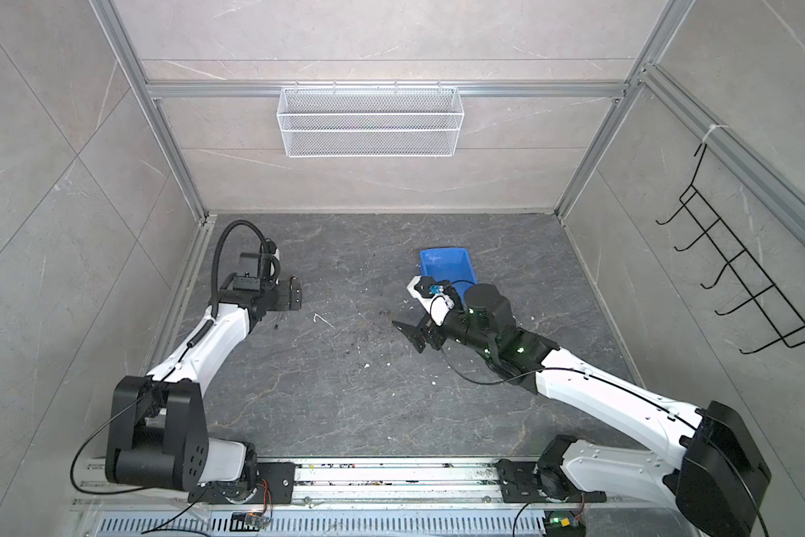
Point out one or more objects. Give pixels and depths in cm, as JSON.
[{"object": "white wire mesh basket", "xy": [395, 127], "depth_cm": 90.1}]
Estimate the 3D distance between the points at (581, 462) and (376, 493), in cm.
37.8
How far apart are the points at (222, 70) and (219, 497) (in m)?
0.93
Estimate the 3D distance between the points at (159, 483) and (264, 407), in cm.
43.6
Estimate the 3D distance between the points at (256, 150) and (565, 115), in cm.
85.4
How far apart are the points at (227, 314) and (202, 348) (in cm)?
8.6
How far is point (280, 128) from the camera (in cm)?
89.6
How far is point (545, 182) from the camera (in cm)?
119.0
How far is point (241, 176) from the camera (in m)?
1.17
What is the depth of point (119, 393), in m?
0.43
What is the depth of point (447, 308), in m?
0.68
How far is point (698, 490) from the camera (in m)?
0.41
